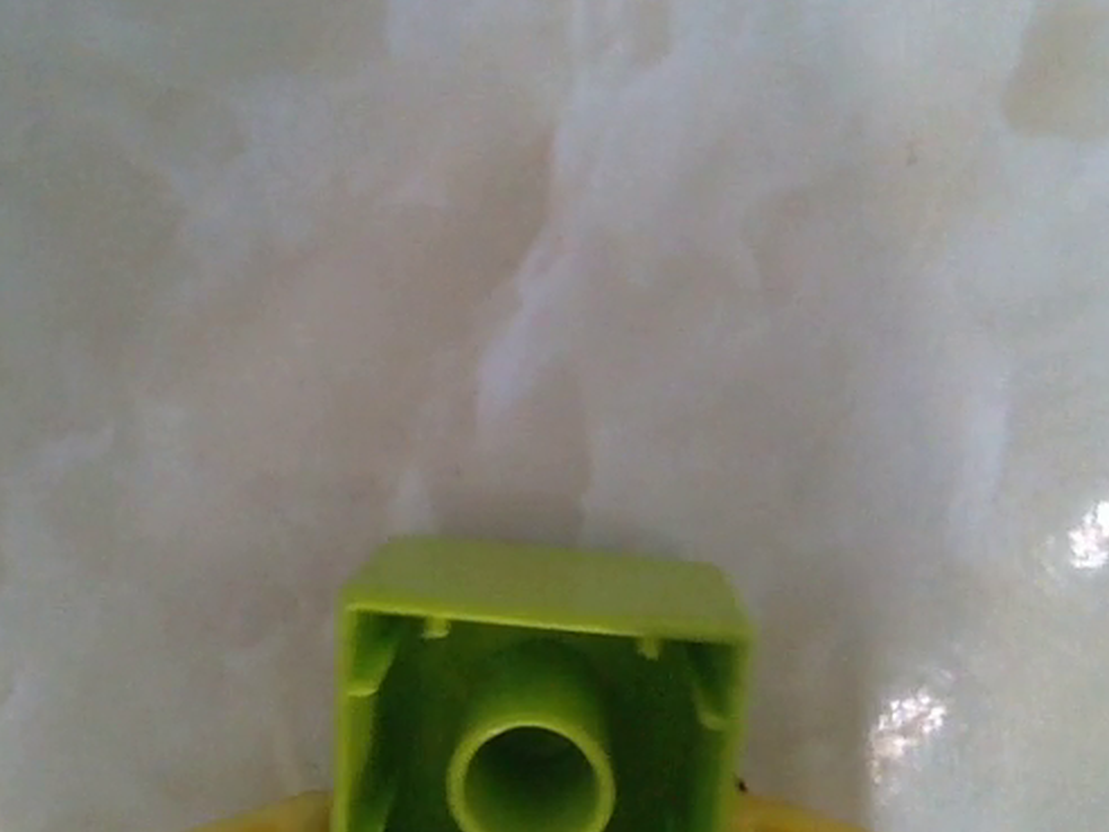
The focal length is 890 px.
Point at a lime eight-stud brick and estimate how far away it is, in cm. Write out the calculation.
Pixel: (542, 702)
Opposite edges: (336, 781), (729, 805)
Apparent size = √((729 - 336)² + (805 - 781)²) = 394 px
Physical size ≈ 3.2 cm
Distance = focal length × physical size / apparent size = 890 × 3.2 / 394 = 7.2 cm
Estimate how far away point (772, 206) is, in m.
0.081
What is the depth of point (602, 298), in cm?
8.4
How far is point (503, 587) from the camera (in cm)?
7.5
